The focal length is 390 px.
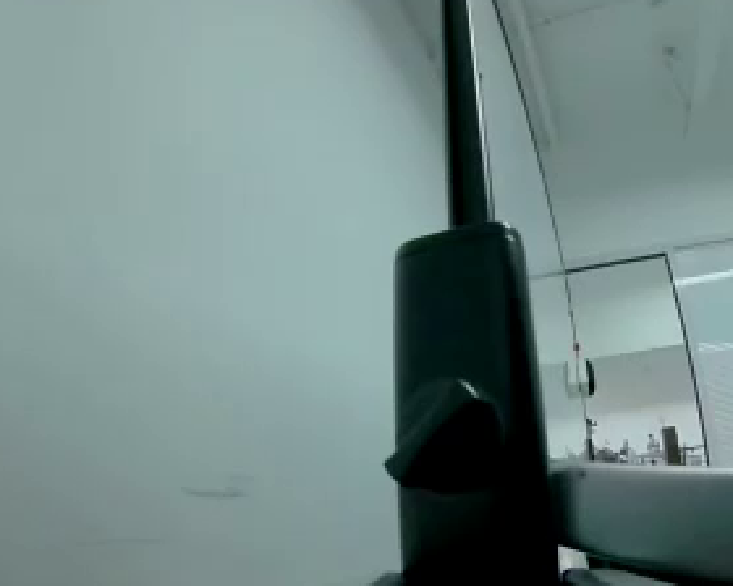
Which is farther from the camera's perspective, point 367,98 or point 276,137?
point 367,98

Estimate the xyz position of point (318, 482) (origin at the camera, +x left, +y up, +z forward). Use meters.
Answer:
(0.106, -0.354, 0.711)

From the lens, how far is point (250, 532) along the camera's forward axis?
0.555 metres

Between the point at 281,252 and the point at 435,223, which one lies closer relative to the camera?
the point at 281,252

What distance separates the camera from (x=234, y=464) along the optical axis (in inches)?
22.95

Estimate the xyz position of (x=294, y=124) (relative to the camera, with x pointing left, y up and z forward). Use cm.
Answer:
(17.8, 39.6, 95.5)

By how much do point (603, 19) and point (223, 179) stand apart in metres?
2.360

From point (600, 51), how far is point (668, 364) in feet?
7.346

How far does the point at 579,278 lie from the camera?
2.411 meters

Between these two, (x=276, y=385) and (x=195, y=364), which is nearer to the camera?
(x=195, y=364)

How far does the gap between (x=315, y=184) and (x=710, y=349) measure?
220.8 centimetres

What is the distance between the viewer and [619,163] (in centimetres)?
239.7

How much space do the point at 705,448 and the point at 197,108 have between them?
2.525 metres

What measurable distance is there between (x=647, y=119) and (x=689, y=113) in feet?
1.096

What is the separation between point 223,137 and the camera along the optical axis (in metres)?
0.754

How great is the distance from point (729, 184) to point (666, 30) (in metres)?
1.095

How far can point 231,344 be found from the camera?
2.161ft

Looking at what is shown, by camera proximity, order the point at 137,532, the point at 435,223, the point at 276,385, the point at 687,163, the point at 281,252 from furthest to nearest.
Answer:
the point at 687,163 → the point at 435,223 → the point at 281,252 → the point at 276,385 → the point at 137,532

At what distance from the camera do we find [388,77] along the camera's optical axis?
5.058 ft

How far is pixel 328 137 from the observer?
1076 millimetres

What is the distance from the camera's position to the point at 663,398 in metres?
2.249

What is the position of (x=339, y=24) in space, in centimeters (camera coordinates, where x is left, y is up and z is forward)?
(12.8, 87.5, 125.1)

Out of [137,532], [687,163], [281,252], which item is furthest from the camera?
[687,163]
